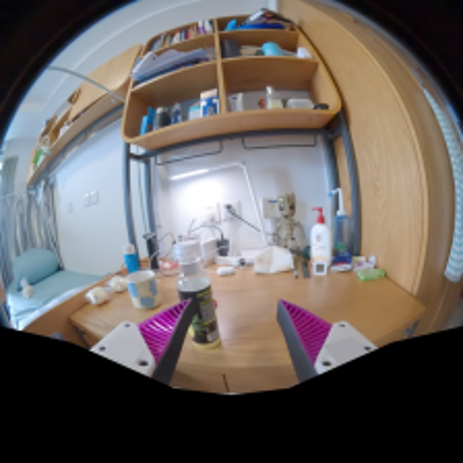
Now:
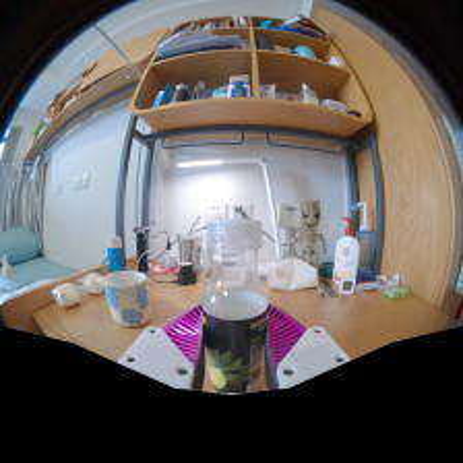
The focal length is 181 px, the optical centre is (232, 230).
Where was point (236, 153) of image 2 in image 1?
[221, 158]
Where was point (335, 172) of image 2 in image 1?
[315, 161]
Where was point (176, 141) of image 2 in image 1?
[167, 157]
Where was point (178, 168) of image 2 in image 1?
[173, 179]
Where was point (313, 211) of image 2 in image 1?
[288, 204]
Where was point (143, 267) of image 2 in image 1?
[154, 265]
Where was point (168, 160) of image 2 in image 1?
[164, 172]
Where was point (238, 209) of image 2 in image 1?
[228, 207]
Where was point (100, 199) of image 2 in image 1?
[110, 212]
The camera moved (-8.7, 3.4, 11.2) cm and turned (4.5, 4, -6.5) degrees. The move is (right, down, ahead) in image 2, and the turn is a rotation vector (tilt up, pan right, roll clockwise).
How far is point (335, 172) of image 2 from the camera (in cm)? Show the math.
Match in image 1: (315, 161)
Lens distortion: too large to triangulate
Depth ~ 63.8 cm
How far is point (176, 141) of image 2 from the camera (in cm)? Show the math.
Match in image 1: (167, 157)
Lens distortion: too large to triangulate
Depth ~ 66.7 cm
